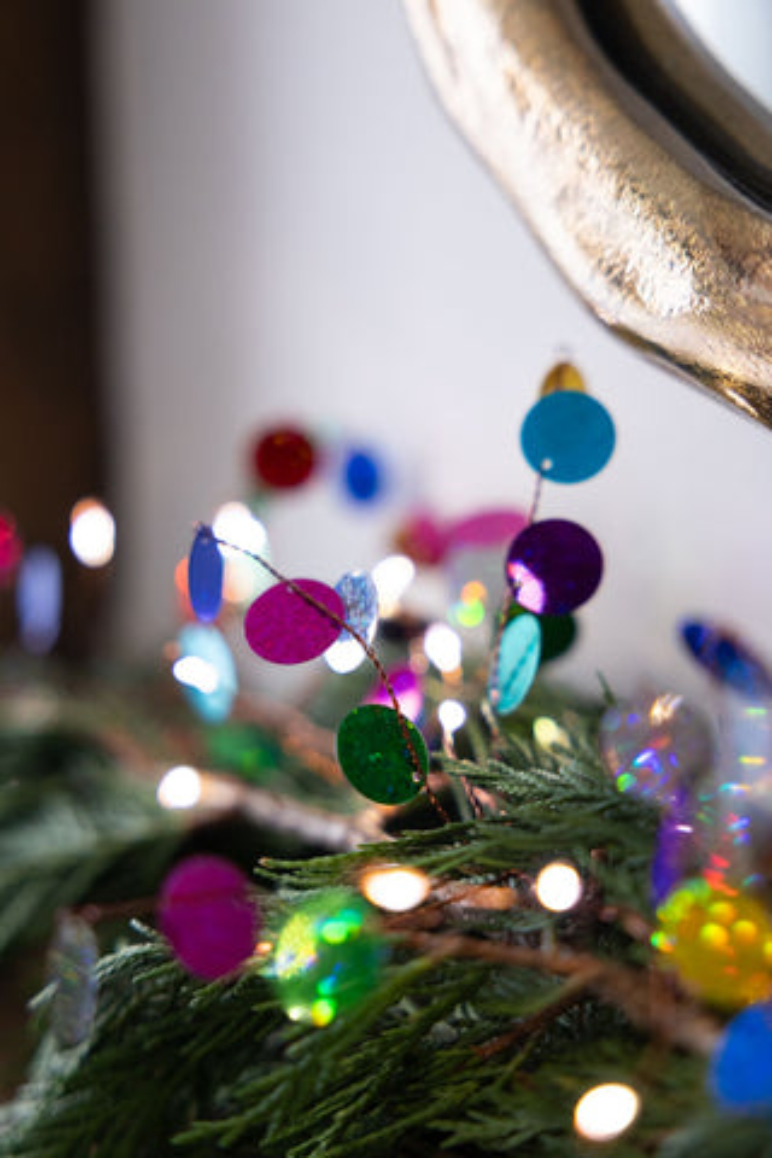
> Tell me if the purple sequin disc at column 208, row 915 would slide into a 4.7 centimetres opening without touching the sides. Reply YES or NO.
YES
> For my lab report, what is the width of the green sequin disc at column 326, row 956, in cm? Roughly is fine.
Approx. 2 centimetres
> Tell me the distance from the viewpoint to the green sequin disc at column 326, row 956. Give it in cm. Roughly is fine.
Approx. 25 centimetres
